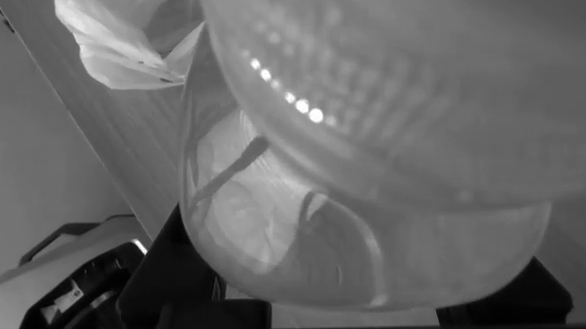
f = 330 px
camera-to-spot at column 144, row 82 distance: 0.39 m
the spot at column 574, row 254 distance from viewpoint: 0.38 m
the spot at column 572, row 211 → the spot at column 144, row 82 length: 0.54 m
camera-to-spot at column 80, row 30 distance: 0.35 m
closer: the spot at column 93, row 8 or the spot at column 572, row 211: the spot at column 93, row 8
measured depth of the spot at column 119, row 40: 0.33 m
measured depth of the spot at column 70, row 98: 0.38 m
